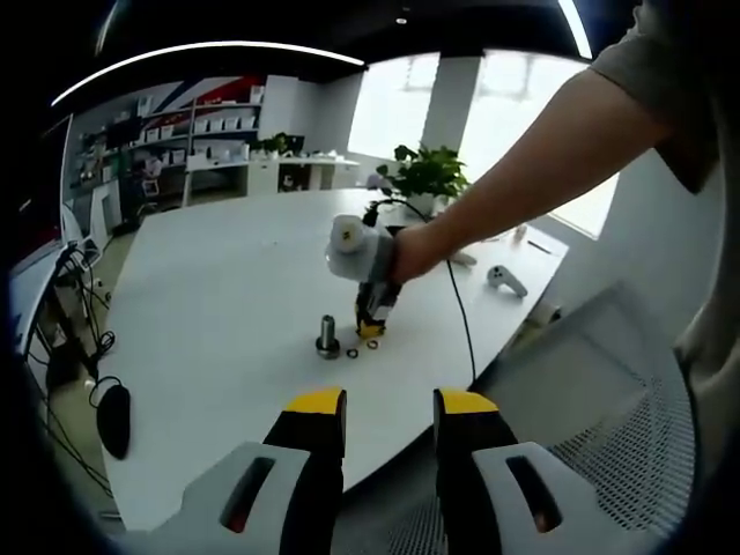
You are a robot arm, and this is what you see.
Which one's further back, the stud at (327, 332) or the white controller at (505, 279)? white controller
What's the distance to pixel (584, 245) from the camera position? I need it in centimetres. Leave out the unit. 183.2
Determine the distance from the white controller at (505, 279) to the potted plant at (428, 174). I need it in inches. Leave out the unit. 23.9
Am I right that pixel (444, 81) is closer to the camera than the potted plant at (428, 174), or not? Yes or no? no
